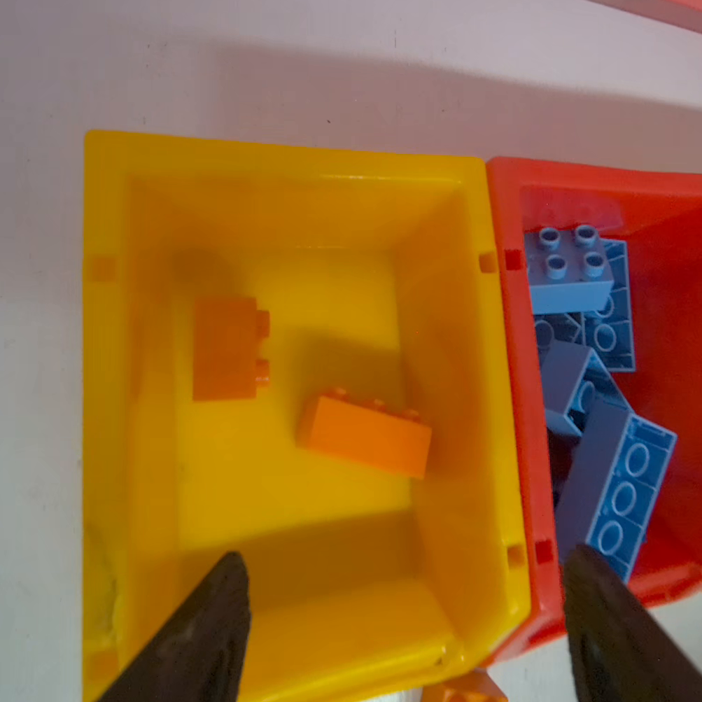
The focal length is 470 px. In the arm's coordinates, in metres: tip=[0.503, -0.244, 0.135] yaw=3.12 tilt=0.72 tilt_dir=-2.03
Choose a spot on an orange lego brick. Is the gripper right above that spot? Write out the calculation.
Orange lego brick: pixel (347, 430)
Going straight down, the gripper lands at: (301, 488)
Gap right in the picture: about 0.010 m
Gap up in the picture: about 0.024 m
Picture right, in the arm's axes = (cos(yaw), sin(yaw)) = (cos(3.12), sin(3.12)) = (-1.000, 0.022)
Picture up, in the arm's axes = (-sin(yaw), cos(yaw)) = (-0.022, -1.000)
Move = gap right * picture right + gap up * picture up = 0.010 * (-1.000, 0.022) + 0.024 * (-0.022, -1.000) = (-0.011, -0.024) m
New position = tip + move = (0.503, -0.244) + (-0.011, -0.024) = (0.492, -0.268) m
Distance to move = sqrt((-0.011)^2 + (-0.024)^2) = 0.026 m
Lined up (within 0.02 m)? 0.026 >= 0.02, so no
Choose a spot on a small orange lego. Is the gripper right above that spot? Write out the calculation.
Small orange lego: pixel (463, 700)
Going straight down, the gripper lands at: (301, 488)
Gap right in the picture: about 0.067 m
Gap up in the picture: about -0.082 m
Picture right, in the arm's axes = (cos(yaw), sin(yaw)) = (cos(3.12), sin(3.12)) = (-1.000, 0.022)
Picture up, in the arm's axes = (-sin(yaw), cos(yaw)) = (-0.022, -1.000)
Move = gap right * picture right + gap up * picture up = 0.067 * (-1.000, 0.022) + (-0.082) * (-0.022, -1.000) = (-0.065, 0.083) m
New position = tip + move = (0.503, -0.244) + (-0.065, 0.083) = (0.438, -0.161) m
Distance to move = sqrt((-0.065)^2 + 0.083^2) = 0.105 m
Lined up (within 0.02 m)? 0.105 >= 0.02, so no
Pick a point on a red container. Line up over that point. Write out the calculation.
Red container: pixel (692, 385)
Going straight down, the gripper lands at: (301, 488)
Gap right in the picture: about 0.164 m
Gap up in the picture: about 0.040 m
Picture right, in the arm's axes = (cos(yaw), sin(yaw)) = (cos(3.12), sin(3.12)) = (-1.000, 0.022)
Picture up, in the arm's axes = (-sin(yaw), cos(yaw)) = (-0.022, -1.000)
Move = gap right * picture right + gap up * picture up = 0.164 * (-1.000, 0.022) + 0.040 * (-0.022, -1.000) = (-0.165, -0.036) m
New position = tip + move = (0.503, -0.244) + (-0.165, -0.036) = (0.338, -0.280) m
Distance to move = sqrt((-0.165)^2 + (-0.036)^2) = 0.169 m
Lined up to begin with (within 0.02 m)? 0.169 >= 0.02, so no
